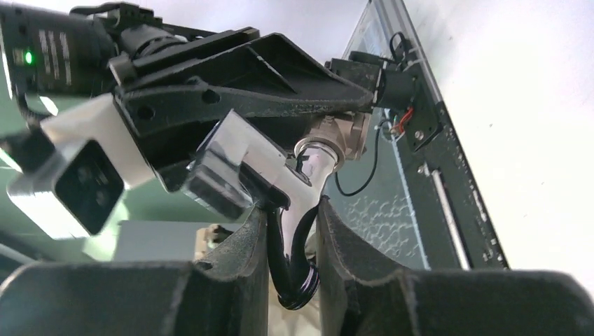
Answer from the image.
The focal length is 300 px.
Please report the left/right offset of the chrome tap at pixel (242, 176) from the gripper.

0.021 meters to the left.

